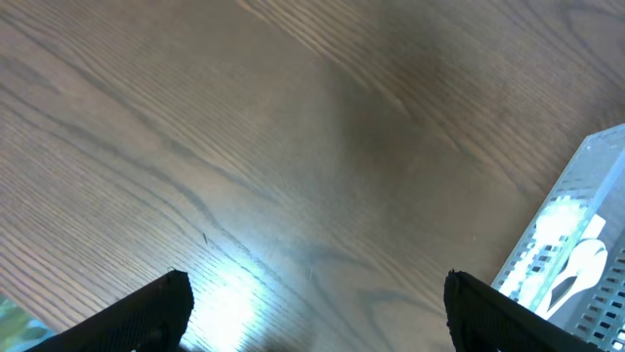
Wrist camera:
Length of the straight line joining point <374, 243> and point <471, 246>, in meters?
0.120 m.
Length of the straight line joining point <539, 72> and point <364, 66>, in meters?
0.232 m.
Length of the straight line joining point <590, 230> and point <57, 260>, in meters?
0.648 m.
